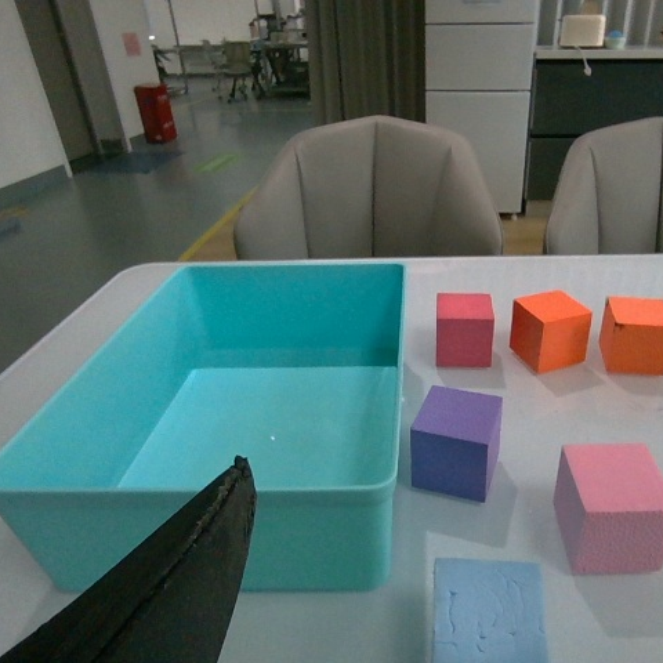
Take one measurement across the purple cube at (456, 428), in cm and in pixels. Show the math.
Actual size ≈ 8.1 cm
Endpoints: (445, 494), (463, 391)
Size in pixels = √((463 − 445)² + (494 − 391)²) = 105 px
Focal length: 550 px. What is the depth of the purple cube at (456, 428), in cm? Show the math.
Distance = focal length × actual size / size in pixels = 550 × 8.1 / 105 = 42.4 cm
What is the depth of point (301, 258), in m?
1.021
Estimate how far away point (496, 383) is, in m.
0.561
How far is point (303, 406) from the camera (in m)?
0.527
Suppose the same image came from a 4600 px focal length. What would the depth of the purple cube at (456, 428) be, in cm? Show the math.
Distance = focal length × actual size / size in pixels = 4600 × 8.1 / 105 = 354.9 cm
